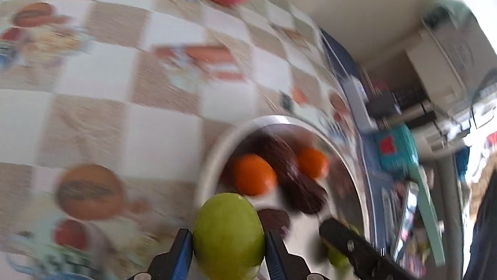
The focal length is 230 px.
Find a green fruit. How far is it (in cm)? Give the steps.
Pixel: (229, 239)
Endpoints: (193, 241), (264, 237)
Apparent span = √((264 − 193)² + (241 − 237)²) = 71 px
Actual span ≈ 3.5 cm
Depth = focal length × actual span ÷ apparent span = 230 × 3.5 ÷ 71 = 11.3 cm
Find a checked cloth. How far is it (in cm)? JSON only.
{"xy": [36, 121], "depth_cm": 12.5}
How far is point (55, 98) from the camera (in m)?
0.137
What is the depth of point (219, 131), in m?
0.211
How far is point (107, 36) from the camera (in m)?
0.168
